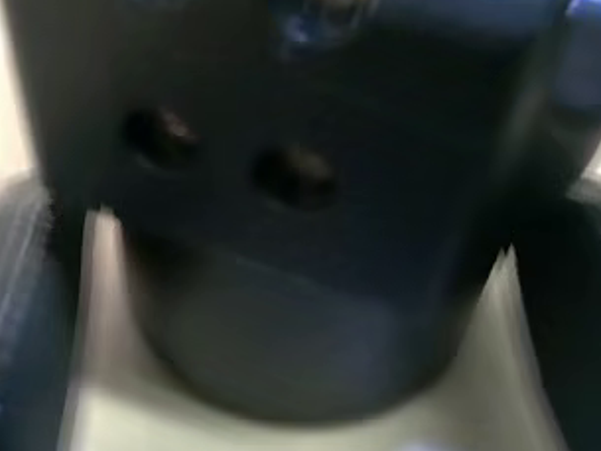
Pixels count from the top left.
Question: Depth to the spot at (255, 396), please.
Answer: 8.4 cm

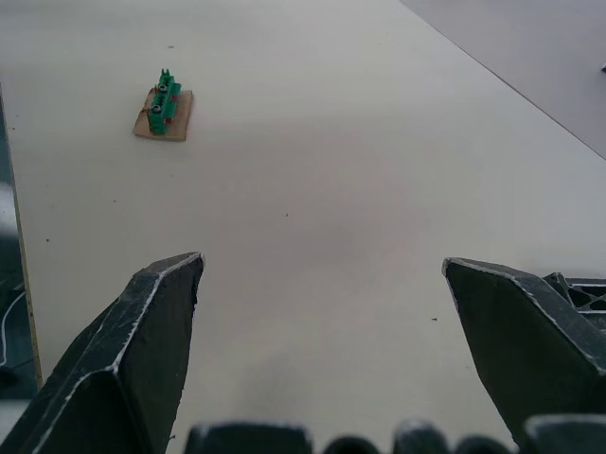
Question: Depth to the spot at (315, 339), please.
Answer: 14.9 cm

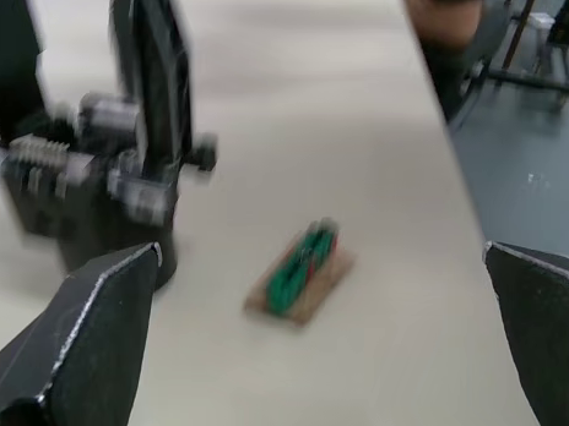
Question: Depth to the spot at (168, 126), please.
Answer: 15.3 cm

